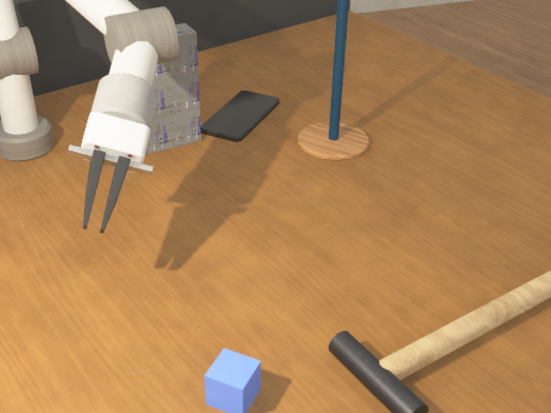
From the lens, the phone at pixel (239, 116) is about 113 cm away.
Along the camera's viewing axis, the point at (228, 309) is 79 cm out.
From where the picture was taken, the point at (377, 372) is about 69 cm away.
